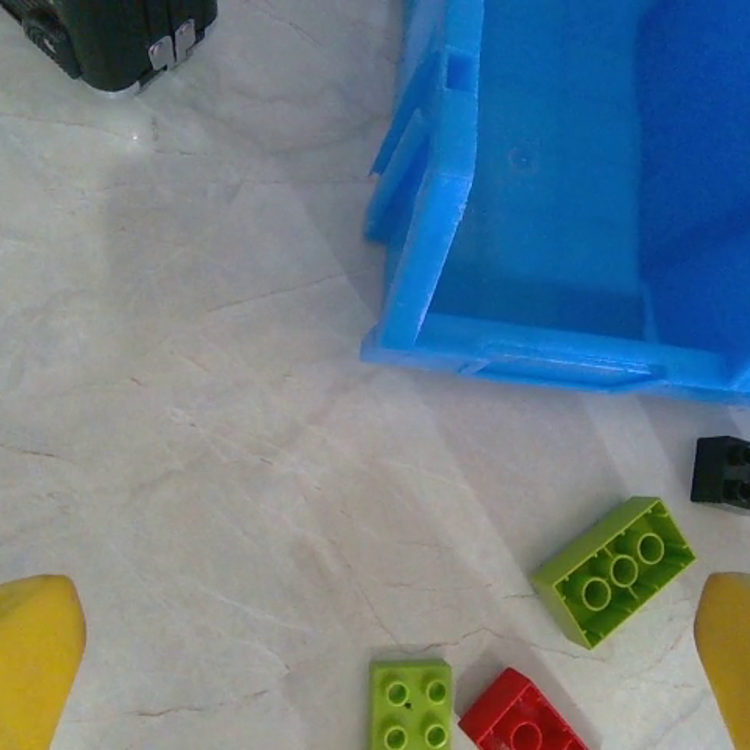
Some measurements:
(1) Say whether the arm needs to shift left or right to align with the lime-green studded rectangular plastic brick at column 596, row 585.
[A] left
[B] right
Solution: [B] right
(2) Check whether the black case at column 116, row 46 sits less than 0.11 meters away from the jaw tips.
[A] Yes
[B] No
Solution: [B] No
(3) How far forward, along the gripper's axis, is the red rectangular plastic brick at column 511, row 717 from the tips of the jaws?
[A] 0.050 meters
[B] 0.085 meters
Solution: [B] 0.085 meters
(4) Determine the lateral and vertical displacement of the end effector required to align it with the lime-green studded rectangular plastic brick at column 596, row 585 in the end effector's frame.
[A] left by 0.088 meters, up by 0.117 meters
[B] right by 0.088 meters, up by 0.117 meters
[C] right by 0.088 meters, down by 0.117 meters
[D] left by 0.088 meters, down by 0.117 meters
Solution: [C] right by 0.088 meters, down by 0.117 meters
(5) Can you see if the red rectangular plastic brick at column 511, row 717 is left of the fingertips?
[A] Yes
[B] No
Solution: [B] No
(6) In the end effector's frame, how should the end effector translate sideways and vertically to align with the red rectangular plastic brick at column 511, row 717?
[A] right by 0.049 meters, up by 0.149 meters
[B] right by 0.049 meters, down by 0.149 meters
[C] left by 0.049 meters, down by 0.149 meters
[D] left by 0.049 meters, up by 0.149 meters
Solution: [B] right by 0.049 meters, down by 0.149 meters
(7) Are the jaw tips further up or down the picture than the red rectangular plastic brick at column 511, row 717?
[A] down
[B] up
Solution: [B] up
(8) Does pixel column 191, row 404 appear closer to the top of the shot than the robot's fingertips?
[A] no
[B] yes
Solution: [B] yes
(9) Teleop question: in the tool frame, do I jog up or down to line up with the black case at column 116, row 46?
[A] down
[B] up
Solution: [B] up
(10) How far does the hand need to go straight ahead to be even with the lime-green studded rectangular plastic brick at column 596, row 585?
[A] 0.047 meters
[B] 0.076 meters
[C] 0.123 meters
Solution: [C] 0.123 meters
